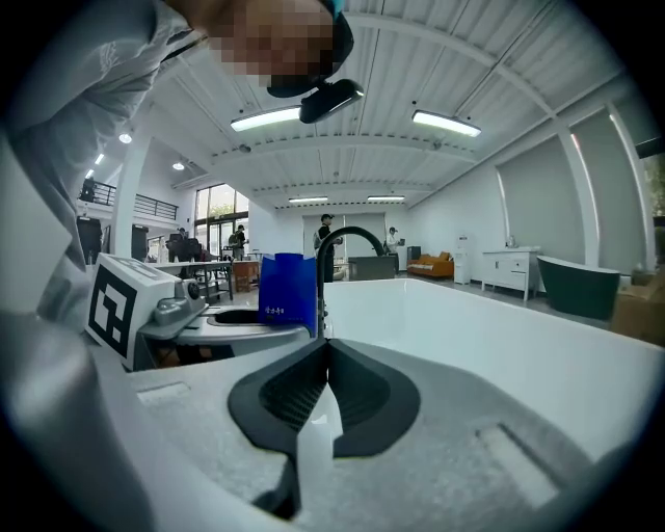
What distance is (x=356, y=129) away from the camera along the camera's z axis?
209.8 centimetres

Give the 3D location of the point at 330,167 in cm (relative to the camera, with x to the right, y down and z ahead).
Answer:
(4.7, -218.0, 332.2)

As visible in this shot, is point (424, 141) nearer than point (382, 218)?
Yes

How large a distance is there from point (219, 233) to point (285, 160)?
13.945ft

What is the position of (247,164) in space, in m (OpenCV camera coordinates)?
(-1.754, -2.091, 2.842)

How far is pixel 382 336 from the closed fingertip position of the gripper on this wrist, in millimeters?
1246

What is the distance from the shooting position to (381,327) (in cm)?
113.3

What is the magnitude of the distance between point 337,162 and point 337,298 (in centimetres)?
316.5

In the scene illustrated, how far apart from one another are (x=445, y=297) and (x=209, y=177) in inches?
319.65

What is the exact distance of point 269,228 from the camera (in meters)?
5.20

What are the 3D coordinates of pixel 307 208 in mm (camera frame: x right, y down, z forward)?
(-751, -1816, 5167)

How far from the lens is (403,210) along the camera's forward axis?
508.4 centimetres

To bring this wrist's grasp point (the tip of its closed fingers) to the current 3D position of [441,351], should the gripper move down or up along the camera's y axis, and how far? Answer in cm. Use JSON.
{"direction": "down", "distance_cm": 47.7}

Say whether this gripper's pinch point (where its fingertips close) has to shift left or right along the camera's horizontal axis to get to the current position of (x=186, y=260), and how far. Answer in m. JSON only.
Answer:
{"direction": "left", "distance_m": 3.495}

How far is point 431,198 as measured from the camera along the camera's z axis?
4.20m

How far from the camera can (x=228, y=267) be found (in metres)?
2.72

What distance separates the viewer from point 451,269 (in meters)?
3.61

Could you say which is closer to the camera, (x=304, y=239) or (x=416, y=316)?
(x=416, y=316)

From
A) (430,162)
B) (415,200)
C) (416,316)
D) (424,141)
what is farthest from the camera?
(415,200)

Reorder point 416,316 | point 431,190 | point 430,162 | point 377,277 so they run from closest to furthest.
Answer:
point 416,316 < point 377,277 < point 430,162 < point 431,190

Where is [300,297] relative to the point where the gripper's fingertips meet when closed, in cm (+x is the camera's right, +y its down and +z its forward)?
(-1.7, -2.2, 2.5)

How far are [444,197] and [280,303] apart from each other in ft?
17.00

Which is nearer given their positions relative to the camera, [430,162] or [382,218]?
[430,162]

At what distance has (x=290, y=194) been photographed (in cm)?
423.8

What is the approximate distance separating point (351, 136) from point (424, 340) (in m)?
3.00

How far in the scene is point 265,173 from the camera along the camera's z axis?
3291mm

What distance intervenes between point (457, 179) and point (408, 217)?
217.7 cm
